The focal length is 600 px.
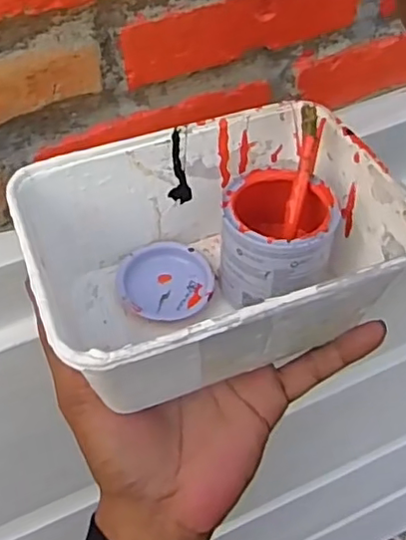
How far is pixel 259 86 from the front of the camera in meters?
0.39

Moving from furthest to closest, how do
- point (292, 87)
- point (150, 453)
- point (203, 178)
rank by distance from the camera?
point (292, 87), point (203, 178), point (150, 453)

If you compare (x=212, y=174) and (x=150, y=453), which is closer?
(x=150, y=453)

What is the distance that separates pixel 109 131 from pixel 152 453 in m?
0.19

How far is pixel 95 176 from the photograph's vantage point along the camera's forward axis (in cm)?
30.3

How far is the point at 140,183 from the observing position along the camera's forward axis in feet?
1.04

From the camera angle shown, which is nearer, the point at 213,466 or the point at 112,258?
the point at 213,466

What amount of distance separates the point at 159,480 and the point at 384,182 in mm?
180

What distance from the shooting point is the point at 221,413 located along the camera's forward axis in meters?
0.32

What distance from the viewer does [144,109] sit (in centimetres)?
36.8

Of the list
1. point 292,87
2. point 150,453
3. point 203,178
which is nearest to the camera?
point 150,453

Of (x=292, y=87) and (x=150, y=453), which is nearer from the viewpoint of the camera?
(x=150, y=453)

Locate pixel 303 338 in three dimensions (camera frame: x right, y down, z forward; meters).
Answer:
(0.049, 0.033, 0.299)

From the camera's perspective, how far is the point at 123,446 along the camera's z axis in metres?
0.29

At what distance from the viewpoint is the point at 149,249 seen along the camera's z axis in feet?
1.11

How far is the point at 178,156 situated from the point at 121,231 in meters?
0.05

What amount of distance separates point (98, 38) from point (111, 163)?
78mm

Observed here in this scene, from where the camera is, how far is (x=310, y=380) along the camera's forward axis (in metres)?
0.32

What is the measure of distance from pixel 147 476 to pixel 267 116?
19.5cm

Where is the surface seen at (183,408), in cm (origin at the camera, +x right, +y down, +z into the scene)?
(-1.1, 7.2, 31.6)

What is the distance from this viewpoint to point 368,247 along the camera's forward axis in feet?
1.02

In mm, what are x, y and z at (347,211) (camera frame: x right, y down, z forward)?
(75, -31, 320)

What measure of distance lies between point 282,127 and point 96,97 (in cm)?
11.2
